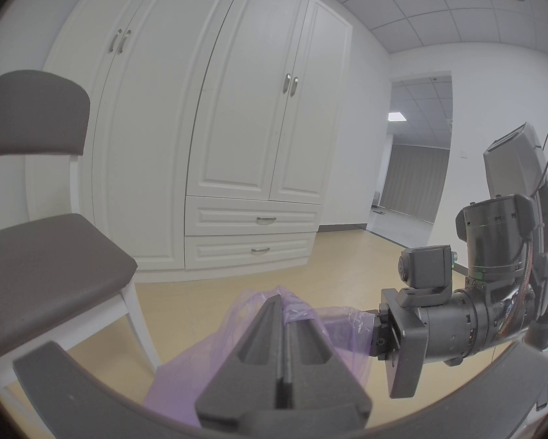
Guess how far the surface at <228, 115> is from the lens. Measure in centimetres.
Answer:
63.3 centimetres
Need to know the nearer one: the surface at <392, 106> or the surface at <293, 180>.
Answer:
the surface at <293, 180>
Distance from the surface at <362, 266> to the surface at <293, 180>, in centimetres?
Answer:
92.6 centimetres
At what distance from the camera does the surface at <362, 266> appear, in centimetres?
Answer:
126.1 centimetres
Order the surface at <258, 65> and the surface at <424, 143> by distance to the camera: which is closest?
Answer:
the surface at <258, 65>
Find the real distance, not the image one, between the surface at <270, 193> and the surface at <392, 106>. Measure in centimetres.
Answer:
473.9 centimetres
